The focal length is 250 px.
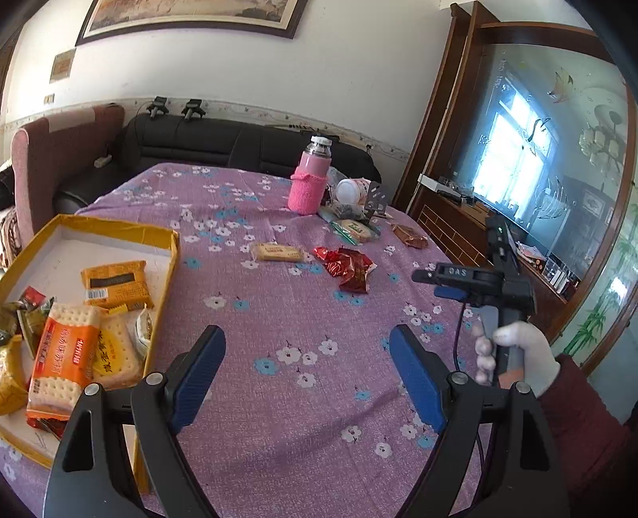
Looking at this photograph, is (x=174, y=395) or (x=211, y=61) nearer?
(x=174, y=395)

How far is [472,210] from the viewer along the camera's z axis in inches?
41.59

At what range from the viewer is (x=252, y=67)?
1284 millimetres

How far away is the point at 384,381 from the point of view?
0.810 ft

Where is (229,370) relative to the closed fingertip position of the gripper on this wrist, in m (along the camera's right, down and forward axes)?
(-0.075, 0.071, 0.084)

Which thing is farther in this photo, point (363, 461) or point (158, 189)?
point (158, 189)

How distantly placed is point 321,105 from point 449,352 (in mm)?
1775

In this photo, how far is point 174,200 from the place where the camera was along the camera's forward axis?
470 mm

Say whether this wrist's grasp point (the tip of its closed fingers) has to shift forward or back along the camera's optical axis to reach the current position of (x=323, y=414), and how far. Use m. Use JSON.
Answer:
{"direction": "forward", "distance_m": 0.064}

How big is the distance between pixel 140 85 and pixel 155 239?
1.822 metres

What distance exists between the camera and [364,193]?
0.698 meters

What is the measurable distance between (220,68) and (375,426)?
1954 millimetres

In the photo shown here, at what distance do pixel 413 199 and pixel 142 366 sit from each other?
1.763 meters

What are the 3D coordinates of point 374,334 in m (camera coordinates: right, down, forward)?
(0.092, 0.099, 0.315)

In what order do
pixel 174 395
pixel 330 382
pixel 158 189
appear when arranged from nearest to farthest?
pixel 174 395
pixel 330 382
pixel 158 189

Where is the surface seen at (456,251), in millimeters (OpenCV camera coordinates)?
(772, -51, 1098)

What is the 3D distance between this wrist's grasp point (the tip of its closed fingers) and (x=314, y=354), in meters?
0.150

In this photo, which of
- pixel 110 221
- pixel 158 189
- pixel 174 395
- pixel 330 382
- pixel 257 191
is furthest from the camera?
pixel 257 191

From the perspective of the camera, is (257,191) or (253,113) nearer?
(257,191)

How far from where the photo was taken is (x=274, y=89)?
55.66 inches

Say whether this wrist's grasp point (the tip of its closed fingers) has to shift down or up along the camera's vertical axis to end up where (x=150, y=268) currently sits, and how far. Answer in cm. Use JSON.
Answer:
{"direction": "up", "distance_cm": 2.5}

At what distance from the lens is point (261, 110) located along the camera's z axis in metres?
1.487

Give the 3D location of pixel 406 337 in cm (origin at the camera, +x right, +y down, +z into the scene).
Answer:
(4.5, 3.4, 10.0)

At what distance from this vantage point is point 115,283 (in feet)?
0.706

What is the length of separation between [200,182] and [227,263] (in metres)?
0.368

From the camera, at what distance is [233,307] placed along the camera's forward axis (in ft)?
0.936

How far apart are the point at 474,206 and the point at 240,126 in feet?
5.082
